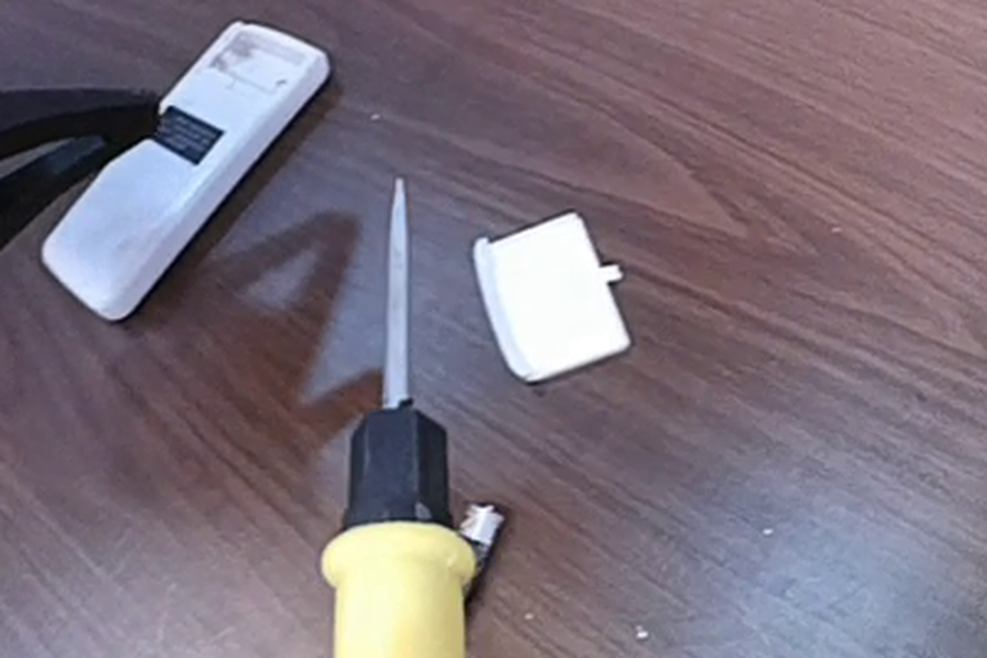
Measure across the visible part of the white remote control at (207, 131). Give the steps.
True size ≈ 13.1 cm
Endpoints: (74, 292), (288, 36)
Apparent size = √((288 − 74)² + (292 − 36)²) = 334 px
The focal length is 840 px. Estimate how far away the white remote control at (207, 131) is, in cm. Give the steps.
Distance from the camera = focal length × true size / apparent size = 840 × 13.1 / 334 = 32.9 cm
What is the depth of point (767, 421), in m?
0.21
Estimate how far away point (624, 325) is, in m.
0.24
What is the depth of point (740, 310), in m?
0.23
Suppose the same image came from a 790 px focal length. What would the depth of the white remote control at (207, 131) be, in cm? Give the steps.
Distance from the camera = focal length × true size / apparent size = 790 × 13.1 / 334 = 31.0 cm
